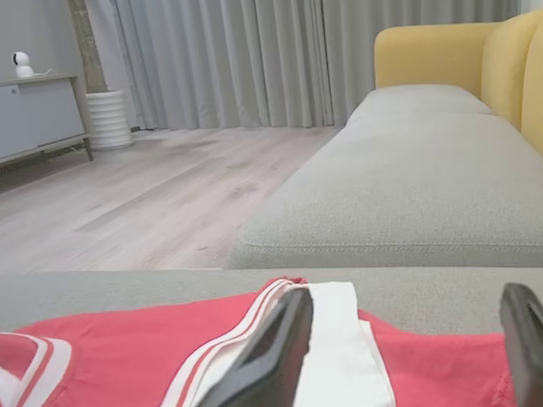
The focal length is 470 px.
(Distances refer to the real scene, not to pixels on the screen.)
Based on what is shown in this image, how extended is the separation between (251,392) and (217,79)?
4.094 meters

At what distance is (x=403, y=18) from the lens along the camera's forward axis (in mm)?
3437

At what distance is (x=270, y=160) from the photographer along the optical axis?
2770 millimetres

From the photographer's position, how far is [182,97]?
4.171 m

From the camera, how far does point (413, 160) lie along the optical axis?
868mm

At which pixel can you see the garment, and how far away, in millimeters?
[125, 377], 293 millimeters

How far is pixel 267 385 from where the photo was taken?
82mm

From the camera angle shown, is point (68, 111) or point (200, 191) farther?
point (68, 111)

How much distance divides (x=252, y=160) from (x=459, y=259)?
7.537 feet

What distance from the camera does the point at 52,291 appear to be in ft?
1.623

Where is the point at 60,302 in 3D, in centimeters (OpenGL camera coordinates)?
(-18.0, -8.9, -46.0)

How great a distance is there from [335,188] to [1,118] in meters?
2.335

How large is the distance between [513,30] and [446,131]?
2.459 ft

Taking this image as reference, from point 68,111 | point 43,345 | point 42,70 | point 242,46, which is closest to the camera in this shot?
point 43,345

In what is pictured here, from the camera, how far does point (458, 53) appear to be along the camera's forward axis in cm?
258.9

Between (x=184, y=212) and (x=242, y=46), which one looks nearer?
(x=184, y=212)

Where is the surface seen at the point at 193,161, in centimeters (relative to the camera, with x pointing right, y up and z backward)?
(-42.5, 23.3, -295.7)

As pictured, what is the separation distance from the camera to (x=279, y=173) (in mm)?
2477
